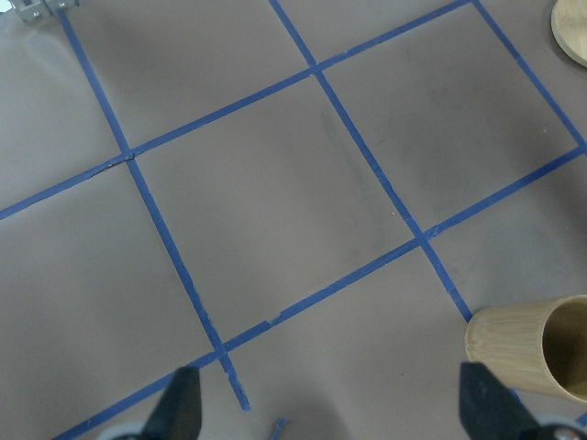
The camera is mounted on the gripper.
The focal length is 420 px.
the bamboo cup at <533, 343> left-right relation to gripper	right
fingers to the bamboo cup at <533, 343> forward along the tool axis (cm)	16
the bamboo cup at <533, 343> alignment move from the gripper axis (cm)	right 17, down 5
